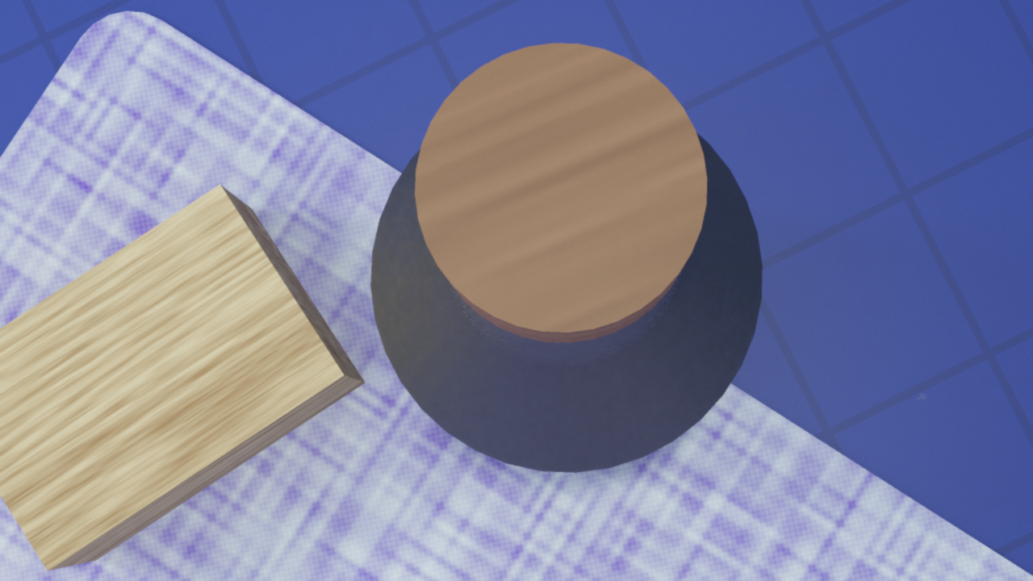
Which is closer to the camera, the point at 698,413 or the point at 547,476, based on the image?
the point at 698,413

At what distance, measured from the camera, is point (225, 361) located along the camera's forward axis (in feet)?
1.252

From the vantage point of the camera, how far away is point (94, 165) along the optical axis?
1.396 feet

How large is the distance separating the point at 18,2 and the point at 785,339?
0.640ft

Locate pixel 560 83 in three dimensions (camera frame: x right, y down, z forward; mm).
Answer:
(5, -21, 189)

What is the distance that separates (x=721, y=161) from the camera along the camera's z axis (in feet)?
0.919

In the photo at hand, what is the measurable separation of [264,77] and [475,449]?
174 mm

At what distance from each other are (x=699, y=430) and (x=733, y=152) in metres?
0.064

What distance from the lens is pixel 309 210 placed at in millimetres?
423

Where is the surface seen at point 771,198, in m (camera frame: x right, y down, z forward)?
(0.058, -0.021, 0.421)

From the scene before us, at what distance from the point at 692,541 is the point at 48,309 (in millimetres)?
150

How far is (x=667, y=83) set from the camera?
424 millimetres

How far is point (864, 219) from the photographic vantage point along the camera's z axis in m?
0.420

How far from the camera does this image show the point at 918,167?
0.421 m

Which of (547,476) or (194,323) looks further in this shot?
(547,476)

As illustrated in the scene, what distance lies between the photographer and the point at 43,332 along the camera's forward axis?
383mm

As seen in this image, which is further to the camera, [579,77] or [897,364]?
[897,364]
